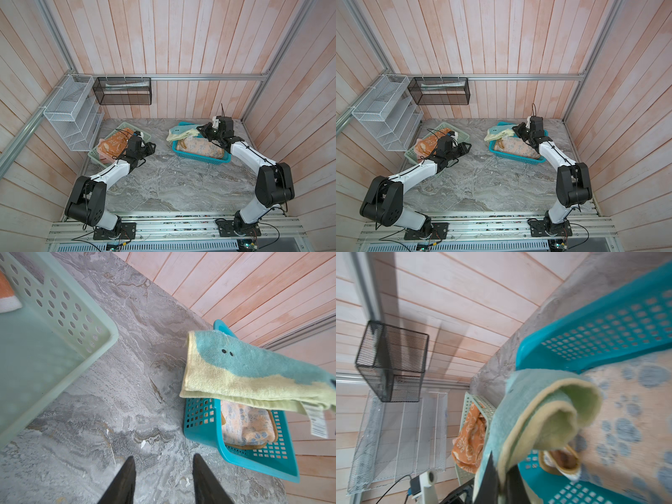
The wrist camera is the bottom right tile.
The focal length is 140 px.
- which nearer the spot at pixel (440, 394) vs the orange towel at (469, 439): the orange towel at (469, 439)
- the spot at pixel (469, 351) z-depth: 566 mm
- more remote of the spot at pixel (641, 294) and the spot at pixel (346, 296): the spot at pixel (346, 296)
- closer: the spot at pixel (527, 312) or the spot at pixel (583, 317): the spot at pixel (583, 317)
- the spot at pixel (527, 312) / the orange towel at (469, 439) distance: 474 mm
- the spot at pixel (393, 454) z distance from camera: 603 mm
- the spot at pixel (583, 317) distance from the spot at pixel (641, 294): 49 mm
